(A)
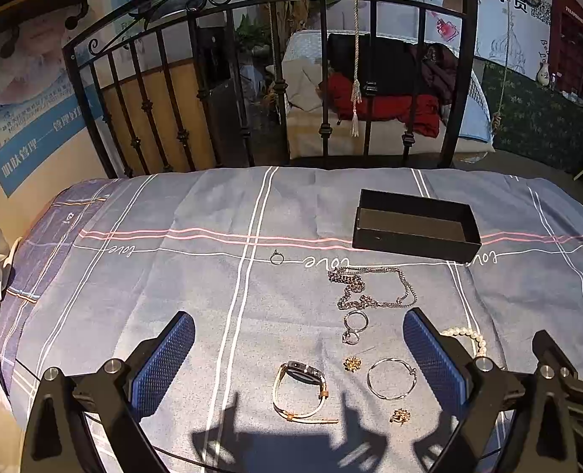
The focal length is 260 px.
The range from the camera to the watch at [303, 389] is 239 millimetres.
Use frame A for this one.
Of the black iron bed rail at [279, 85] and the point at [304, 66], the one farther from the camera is the point at [304, 66].
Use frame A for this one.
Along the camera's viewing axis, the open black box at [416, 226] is 395 millimetres out.
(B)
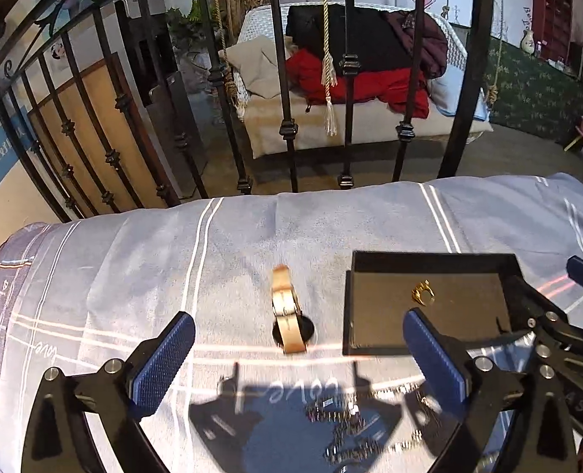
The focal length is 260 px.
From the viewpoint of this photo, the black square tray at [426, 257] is 233 millimetres away.
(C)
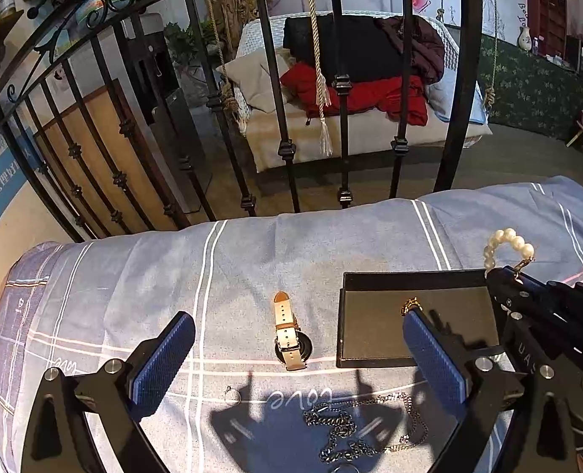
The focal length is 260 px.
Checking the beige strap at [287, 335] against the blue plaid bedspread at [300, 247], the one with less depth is the beige strap.
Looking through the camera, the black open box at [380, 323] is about 261 millimetres away.
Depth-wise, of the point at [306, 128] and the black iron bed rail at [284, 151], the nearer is the black iron bed rail at [284, 151].
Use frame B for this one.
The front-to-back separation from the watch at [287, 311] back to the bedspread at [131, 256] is 101 millimetres.
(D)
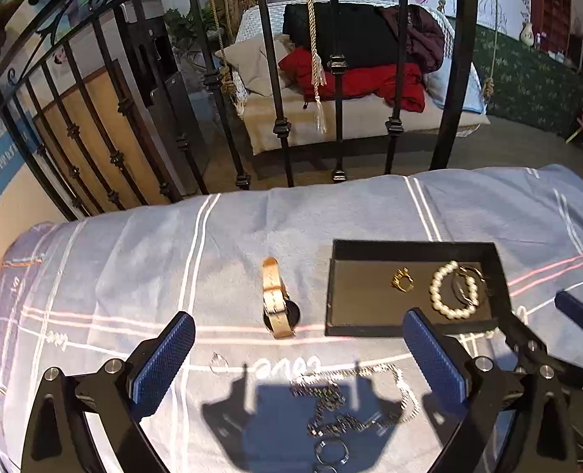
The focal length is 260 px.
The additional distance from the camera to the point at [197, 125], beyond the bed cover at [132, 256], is 844 millimetres.
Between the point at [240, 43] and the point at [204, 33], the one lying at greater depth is the point at [240, 43].
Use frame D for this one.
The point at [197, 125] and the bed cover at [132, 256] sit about 1059 millimetres from each other.
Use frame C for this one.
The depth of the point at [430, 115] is 839 millimetres.
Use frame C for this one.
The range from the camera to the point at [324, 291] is 294 millimetres.
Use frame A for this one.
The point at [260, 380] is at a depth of 246 millimetres.
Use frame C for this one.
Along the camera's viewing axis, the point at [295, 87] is 918 millimetres out.
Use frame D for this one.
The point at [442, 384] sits 66 millimetres from the camera.
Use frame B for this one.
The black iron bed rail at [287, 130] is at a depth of 449 millimetres.
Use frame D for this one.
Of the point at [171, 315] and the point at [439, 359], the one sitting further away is the point at [171, 315].
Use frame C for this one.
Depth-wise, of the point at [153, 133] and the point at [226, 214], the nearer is the point at [153, 133].
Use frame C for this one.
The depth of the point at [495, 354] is 197 millimetres.
